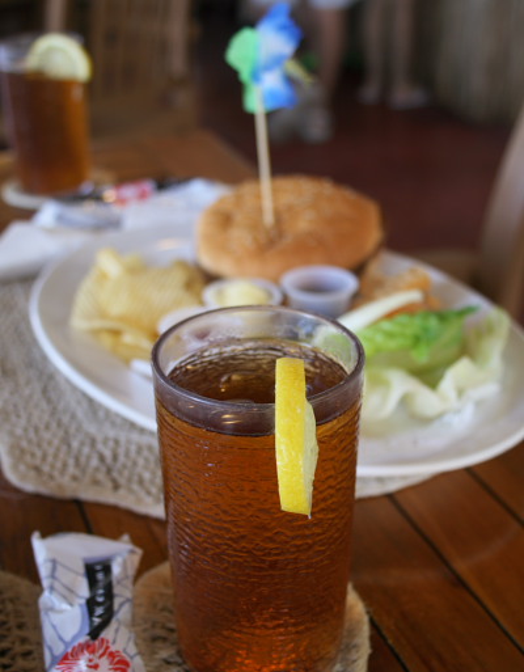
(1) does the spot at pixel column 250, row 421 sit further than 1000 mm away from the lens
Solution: No.
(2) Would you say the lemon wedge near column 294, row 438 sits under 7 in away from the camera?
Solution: No.
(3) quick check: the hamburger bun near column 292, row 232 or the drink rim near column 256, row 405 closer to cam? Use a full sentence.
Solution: Between the hamburger bun near column 292, row 232 and the drink rim near column 256, row 405, the one that comes first in depth is the drink rim.
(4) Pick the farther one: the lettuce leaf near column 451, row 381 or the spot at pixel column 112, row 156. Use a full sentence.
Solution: Between the spot at pixel column 112, row 156 and the lettuce leaf near column 451, row 381, the one that lies farther from the camera is the spot at pixel column 112, row 156.
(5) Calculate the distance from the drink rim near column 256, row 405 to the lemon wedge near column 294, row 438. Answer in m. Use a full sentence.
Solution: The distance separating the drink rim near column 256, row 405 and the lemon wedge near column 294, row 438 is roughly 0.020 m.
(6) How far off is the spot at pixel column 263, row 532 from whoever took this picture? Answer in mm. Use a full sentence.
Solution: The spot at pixel column 263, row 532 lies at roughly 430 mm from the camera.
